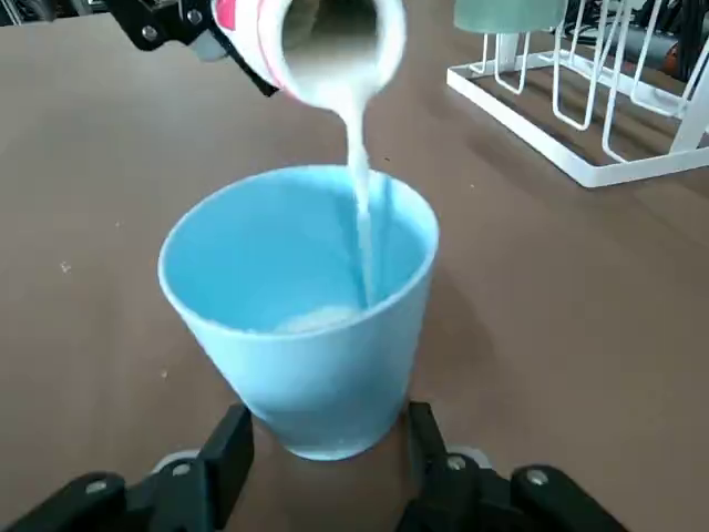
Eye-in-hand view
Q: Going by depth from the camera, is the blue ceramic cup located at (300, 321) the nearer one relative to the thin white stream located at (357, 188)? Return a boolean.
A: false
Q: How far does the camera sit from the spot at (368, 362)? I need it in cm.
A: about 10.9 cm
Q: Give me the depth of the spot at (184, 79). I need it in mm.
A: about 515 mm
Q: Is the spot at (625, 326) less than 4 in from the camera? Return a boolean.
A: false
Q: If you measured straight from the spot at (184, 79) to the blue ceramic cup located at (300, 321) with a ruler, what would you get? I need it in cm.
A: about 46.0 cm
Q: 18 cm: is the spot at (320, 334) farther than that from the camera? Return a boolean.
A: false
